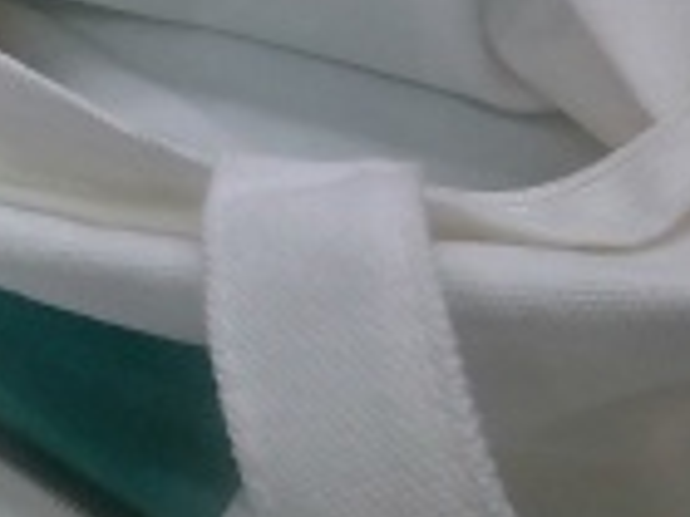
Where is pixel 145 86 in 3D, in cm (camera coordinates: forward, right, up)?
(23.8, -4.6, 3.9)

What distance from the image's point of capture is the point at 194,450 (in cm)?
17.3

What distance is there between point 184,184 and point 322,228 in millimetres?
19

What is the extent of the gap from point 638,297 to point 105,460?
10.0 cm

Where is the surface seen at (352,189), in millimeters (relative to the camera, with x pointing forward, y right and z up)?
(116, 0, 8)

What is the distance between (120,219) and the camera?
133 millimetres

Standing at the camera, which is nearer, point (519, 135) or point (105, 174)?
point (105, 174)

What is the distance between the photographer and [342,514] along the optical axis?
0.10 m

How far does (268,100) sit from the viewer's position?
0.23m

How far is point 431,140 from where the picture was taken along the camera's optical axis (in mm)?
229

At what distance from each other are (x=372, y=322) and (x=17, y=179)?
6.0cm

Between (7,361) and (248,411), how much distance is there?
90mm

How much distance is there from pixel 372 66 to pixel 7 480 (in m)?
0.12

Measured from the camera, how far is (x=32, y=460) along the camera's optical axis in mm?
184

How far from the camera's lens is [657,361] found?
0.380 feet

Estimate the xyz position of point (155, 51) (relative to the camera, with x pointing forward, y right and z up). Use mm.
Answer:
(243, -44, 48)

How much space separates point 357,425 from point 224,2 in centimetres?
15.6

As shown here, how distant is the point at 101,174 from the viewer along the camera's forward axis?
13.2 centimetres

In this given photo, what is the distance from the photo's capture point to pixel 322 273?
0.356ft

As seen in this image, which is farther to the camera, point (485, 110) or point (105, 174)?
point (485, 110)
